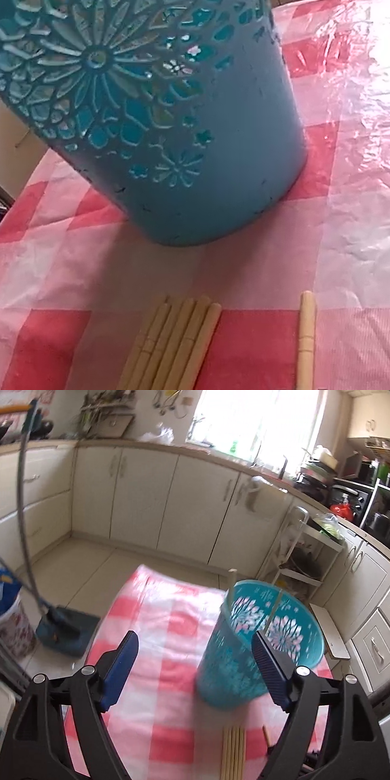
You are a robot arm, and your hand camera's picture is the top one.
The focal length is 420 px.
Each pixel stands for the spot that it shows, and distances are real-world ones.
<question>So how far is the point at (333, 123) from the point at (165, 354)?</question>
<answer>It comes to 0.139 m.</answer>
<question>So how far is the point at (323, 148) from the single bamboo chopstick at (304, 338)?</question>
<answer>It comes to 0.101 m.</answer>
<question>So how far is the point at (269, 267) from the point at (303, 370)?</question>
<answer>It comes to 0.050 m.</answer>
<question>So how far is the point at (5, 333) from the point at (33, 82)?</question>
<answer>It comes to 0.164 m.</answer>
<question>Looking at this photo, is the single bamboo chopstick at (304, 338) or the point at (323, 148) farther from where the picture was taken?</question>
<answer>The point at (323, 148), I'd say.</answer>
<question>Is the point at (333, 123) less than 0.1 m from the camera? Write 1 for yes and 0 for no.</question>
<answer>0</answer>
